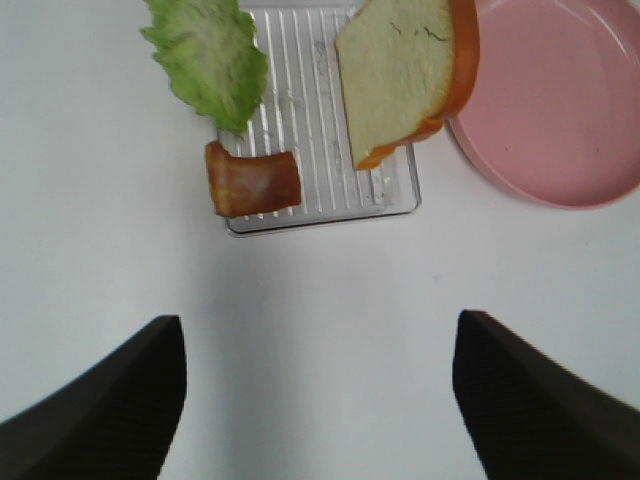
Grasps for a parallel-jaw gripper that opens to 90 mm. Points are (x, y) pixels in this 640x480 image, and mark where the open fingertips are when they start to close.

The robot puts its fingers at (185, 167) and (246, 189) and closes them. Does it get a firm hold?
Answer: Yes

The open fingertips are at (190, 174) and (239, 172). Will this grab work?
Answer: Yes

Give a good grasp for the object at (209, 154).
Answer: [[187, 183], [242, 182]]

